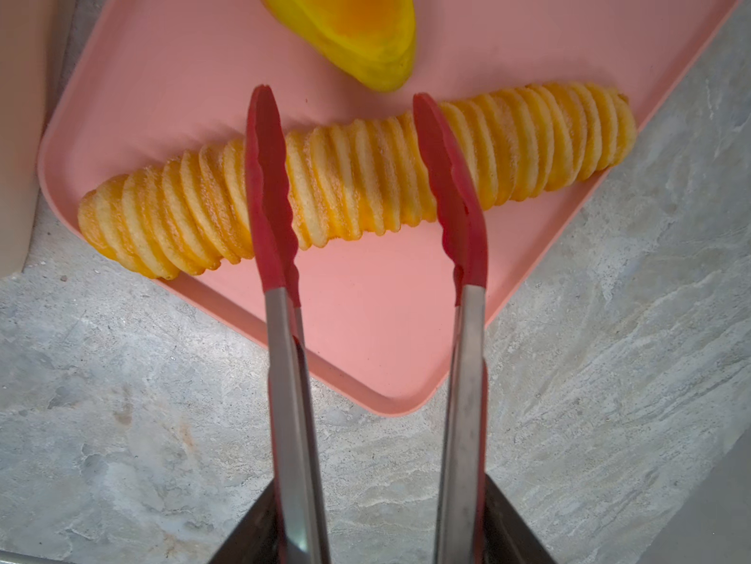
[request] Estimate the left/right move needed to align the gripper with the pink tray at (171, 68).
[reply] About 113 millimeters left, I think.
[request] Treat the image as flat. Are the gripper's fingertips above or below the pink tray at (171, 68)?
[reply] The gripper's fingertips appear below the pink tray at (171, 68) in the image.
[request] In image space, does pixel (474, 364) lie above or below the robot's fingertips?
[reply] In the photo, pixel (474, 364) is above the robot's fingertips.
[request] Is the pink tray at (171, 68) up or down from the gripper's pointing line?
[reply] For pointing at the pink tray at (171, 68), the required vertical shift in the gripper frame is up.
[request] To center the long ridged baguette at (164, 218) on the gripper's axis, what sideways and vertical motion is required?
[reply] Move the gripper 110 millimeters left and 52 millimeters up.
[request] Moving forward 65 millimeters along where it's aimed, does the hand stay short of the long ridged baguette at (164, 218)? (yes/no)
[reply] Yes
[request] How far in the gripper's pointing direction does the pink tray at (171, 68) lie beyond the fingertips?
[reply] About 142 millimeters.
